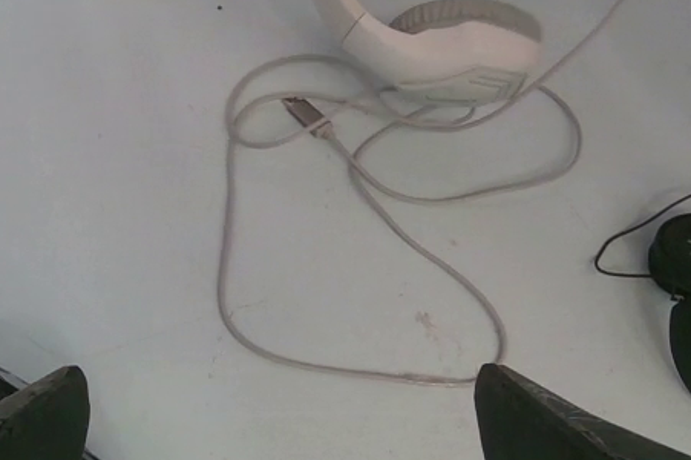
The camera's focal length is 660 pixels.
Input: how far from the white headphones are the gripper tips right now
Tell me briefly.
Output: The straight-line distance between the gripper tips and the white headphones is 36 centimetres.
